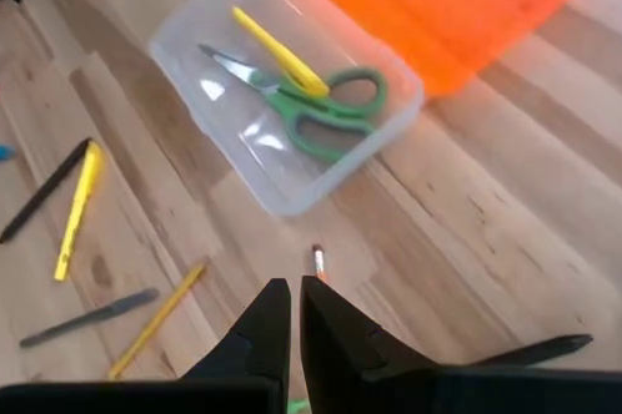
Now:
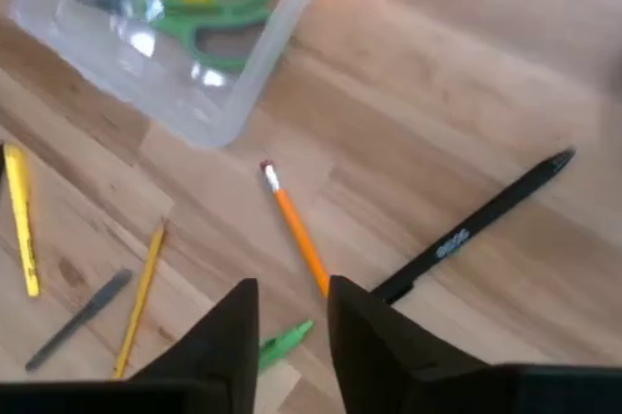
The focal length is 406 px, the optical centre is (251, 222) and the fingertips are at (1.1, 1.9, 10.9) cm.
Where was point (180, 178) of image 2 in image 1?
[236, 229]
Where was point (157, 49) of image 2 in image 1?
[262, 117]
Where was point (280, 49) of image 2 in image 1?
[365, 158]
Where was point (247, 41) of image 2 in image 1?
[342, 143]
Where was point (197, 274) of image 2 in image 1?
[217, 316]
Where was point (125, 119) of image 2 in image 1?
[208, 161]
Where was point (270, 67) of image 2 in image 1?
[351, 170]
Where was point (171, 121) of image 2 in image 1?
[249, 179]
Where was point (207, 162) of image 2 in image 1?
[267, 225]
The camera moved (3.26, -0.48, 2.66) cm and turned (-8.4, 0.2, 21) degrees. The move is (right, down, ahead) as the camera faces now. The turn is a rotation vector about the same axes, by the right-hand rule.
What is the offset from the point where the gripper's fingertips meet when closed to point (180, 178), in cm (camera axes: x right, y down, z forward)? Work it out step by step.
In image 1: (236, 229)
Lens distortion: small
Corrected for the turn = (236, 229) rotated by (8.4, -0.2, -21) degrees = (227, 176)
Disparity in x = 227 - 180 = 47 px
Pixels from centre = 227 - 251 = -24 px
Depth = (focal length * move right - pixels from centre * move ahead) / disparity = (406 * 3.26 - (-24) * 2.66) / 47 = (1323.56 - (-63.84)) / 47 = 1387.4 / 47 = 29.5 cm
Right of the camera = (x - centre x) * depth / focal length = (180 - 251) * 29.5 / 406 = -5.2 cm
Down from the camera = (y - centre y) * depth / focal length = (178 - 222) * 29.5 / 406 = -3.2 cm
From the fingertips = (right, down, depth) - fingertips = (-5.2, -3.2, 29.5) - (1.1, 1.9, 10.9) = (-6.3, -5.1, 18.6) cm
Between the fingers? no
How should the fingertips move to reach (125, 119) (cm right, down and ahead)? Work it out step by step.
In image 1: (208, 161)
Lens distortion: small
Corrected for the turn = (208, 161) rotated by (8.4, -0.2, -21) degrees = (175, 120)
Disparity in x = 175 - 125 = 50 px
Pixels from centre = 175 - 251 = -76 px
Depth = (focal length * move right - pixels from centre * move ahead) / disparity = (406 * 3.26 - (-76) * 2.66) / 50 = (1323.56 - (-202.16)) / 50 = 1525.72 / 50 = 30.5 cm
Right of the camera = (x - centre x) * depth / focal length = (125 - 251) * 30.5 / 406 = -9.5 cm
Down from the camera = (y - centre y) * depth / focal length = (119 - 222) * 30.5 / 406 = -7.7 cm
From the fingertips = (right, down, depth) - fingertips = (-9.5, -7.7, 30.5) - (1.1, 1.9, 10.9) = (-10.6, -9.6, 19.6) cm
Between the fingers? no
